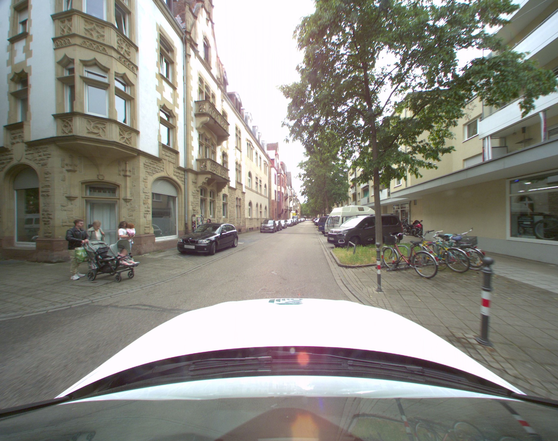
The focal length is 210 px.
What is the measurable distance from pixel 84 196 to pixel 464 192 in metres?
16.9

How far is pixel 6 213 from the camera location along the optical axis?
8818mm

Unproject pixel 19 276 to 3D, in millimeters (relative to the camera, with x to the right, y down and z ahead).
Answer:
(-7843, 1674, 6207)

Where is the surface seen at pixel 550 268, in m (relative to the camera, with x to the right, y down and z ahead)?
(7.57, 1.36, 5.91)

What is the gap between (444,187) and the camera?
10.7m

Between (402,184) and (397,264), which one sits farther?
(402,184)

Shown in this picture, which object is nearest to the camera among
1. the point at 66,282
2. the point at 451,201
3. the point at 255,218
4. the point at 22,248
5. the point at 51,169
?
the point at 66,282

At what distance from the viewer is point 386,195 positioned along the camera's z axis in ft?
76.5

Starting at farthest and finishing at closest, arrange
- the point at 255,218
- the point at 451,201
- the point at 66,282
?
the point at 255,218, the point at 451,201, the point at 66,282

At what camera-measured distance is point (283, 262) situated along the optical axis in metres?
7.80

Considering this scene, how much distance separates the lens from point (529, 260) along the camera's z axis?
7.08 metres

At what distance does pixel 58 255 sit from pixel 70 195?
7.31 ft

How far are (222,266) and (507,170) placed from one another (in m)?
9.99

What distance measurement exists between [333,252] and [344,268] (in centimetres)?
284

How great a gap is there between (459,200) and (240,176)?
18.7m

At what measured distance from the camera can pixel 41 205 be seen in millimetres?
9793

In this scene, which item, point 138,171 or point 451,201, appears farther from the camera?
point 451,201

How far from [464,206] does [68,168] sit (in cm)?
1732

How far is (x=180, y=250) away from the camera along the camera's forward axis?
9.31 m

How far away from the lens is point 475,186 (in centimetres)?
955

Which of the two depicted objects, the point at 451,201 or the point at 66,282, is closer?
the point at 66,282

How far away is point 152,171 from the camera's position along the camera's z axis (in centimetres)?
995

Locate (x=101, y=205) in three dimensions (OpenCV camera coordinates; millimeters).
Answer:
(-7842, -604, 9003)
